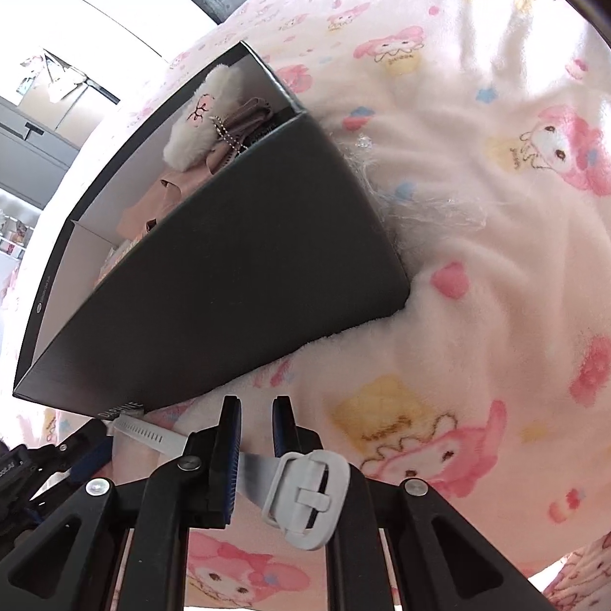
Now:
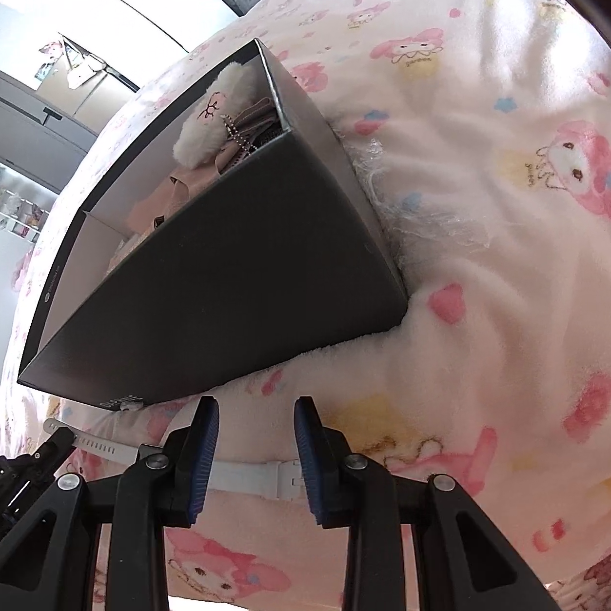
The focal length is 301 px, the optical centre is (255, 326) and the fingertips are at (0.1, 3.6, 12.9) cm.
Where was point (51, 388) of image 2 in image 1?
[48, 400]
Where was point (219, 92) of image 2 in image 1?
[207, 94]
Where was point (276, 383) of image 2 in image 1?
[284, 373]
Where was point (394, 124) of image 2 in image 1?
[381, 119]
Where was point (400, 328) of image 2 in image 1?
[405, 310]
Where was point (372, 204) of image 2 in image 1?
[368, 192]
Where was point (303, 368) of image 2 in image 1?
[311, 356]
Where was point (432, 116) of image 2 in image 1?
[417, 110]
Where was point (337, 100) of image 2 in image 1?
[323, 99]
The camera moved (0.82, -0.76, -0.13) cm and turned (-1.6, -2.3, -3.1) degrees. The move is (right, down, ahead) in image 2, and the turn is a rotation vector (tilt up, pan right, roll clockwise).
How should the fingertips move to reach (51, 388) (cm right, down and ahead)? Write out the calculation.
Same point in image 1: (48, 400)
Lens distortion: too large to triangulate
Depth ≈ 20.4 cm
Right of the camera ≈ -16.8 cm
Down from the camera ≈ 5.1 cm
From the fingertips = (right, down, depth) − fingertips = (-16.8, 5.1, 20.4) − (0.1, 3.6, 12.9) = (-16.9, 1.5, 7.5) cm
Would closing now pinch that exact spot? no
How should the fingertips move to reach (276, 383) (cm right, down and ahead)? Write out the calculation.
Same point in image 1: (284, 373)
Lens distortion: small
Corrected for the turn = (284, 373) rotated by (1.6, 2.3, 3.1) degrees = (294, 366)
Parallax in x = 294 − 276 = 18 px
Pixels from centre = 294 − 255 = 39 px
Depth = (focal length × move right − pixels from centre × move ahead) / parallax = (301 × 0.82 − 39 × (-0.13)) / 18 = (246.82 − (-5.07)) / 18 = 251.89 / 18 = 14.0 cm
Right of the camera = (x − centre x) × depth / focal length = (276 − 255) × 14.0 / 301 = 1.0 cm
Down from the camera = (y − centre y) × depth / focal length = (383 − 326) × 14.0 / 301 = 2.7 cm
From the fingertips = (right, down, depth) − fingertips = (1.0, 2.7, 14.0) − (0.1, 3.6, 12.9) = (0.9, -0.9, 1.1) cm
Would closing now pinch that exact spot? maybe
